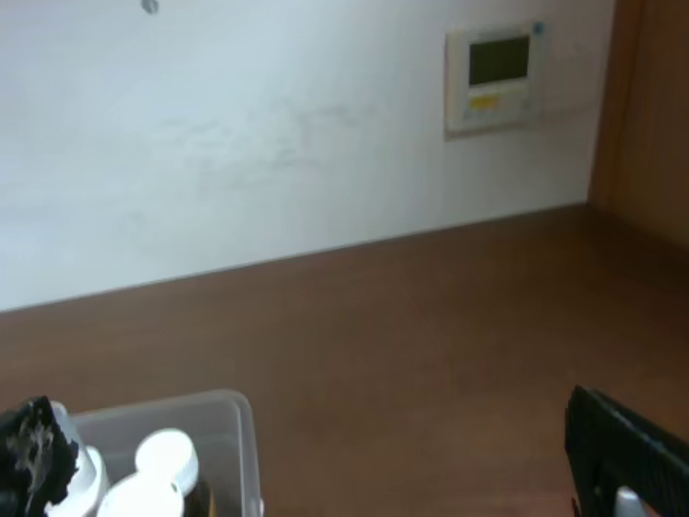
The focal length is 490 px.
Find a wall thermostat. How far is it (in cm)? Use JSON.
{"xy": [496, 53], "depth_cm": 60.6}
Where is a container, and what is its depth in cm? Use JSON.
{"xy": [210, 416], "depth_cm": 30.8}
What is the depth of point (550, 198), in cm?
71.7
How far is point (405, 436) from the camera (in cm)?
38.5
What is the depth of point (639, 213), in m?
0.653
